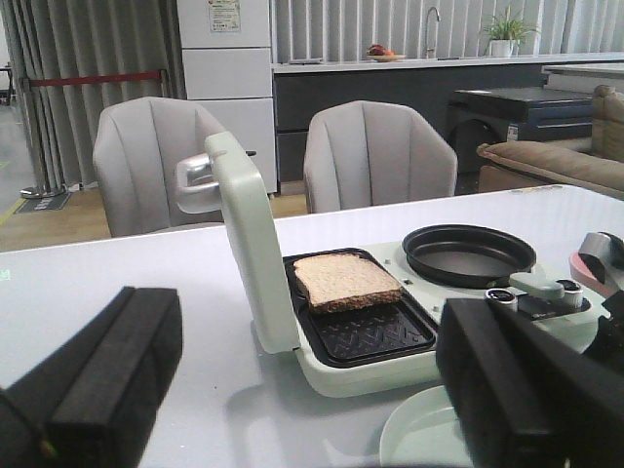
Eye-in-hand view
Please tell me the depth of the spot at pixel 397,137 as seen from the camera. [inches]
Answer: 59.0
Let me know the depth of the spot at pixel 119,299. [inches]
Answer: 3.8
I want to know how far the spot at pixel 57,439 is from the camera. [inches]
Answer: 2.7
